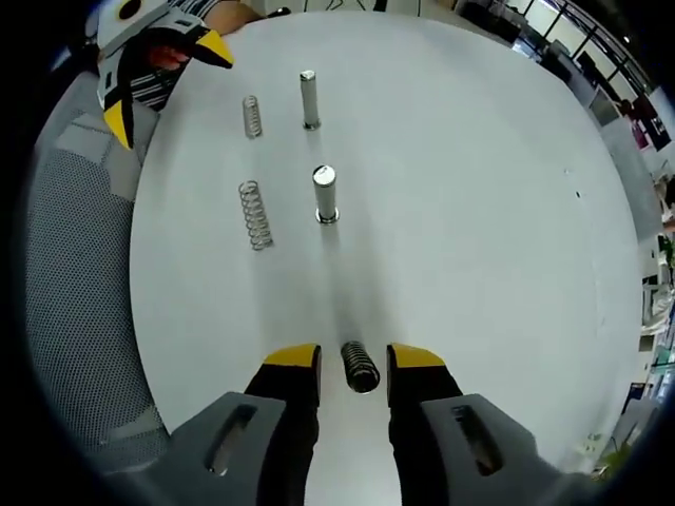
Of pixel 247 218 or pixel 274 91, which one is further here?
pixel 274 91

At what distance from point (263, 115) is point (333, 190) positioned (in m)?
0.141

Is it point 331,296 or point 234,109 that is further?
point 234,109

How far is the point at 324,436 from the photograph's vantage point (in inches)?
4.91

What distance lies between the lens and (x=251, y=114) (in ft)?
0.578

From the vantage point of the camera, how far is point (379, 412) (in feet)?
0.433

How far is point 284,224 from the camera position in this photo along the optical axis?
159mm

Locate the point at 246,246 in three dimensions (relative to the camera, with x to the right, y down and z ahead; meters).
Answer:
(-0.073, -0.003, 0.154)

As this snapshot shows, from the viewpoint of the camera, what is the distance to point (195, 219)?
0.156 meters

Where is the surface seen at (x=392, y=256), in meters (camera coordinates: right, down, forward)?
(0.034, 0.004, 0.158)

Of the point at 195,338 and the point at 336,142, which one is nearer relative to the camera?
the point at 195,338

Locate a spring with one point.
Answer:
(361, 368)

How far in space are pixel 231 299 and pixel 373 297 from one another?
0.102 m

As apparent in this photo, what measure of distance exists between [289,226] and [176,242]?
0.341 feet

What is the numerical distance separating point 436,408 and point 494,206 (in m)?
0.191

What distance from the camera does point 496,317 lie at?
0.499 ft

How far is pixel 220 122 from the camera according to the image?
179mm

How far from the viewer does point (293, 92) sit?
0.627 ft
